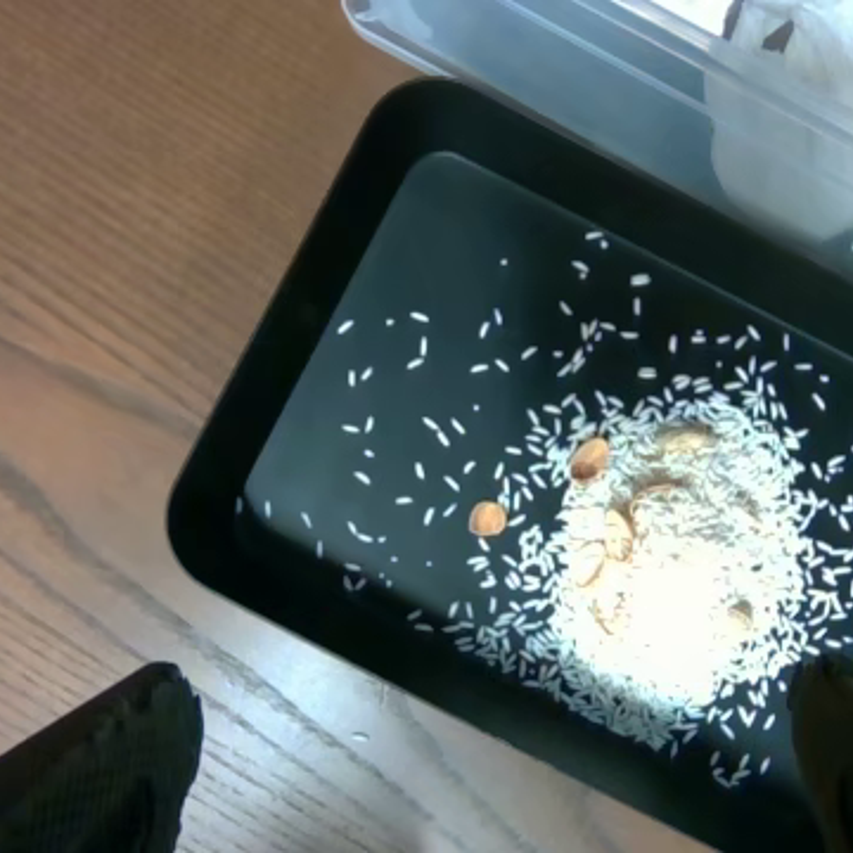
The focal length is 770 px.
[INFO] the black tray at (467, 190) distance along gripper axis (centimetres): 23.0
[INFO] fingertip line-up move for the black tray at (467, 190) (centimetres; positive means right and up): [-0.7, +2.5]
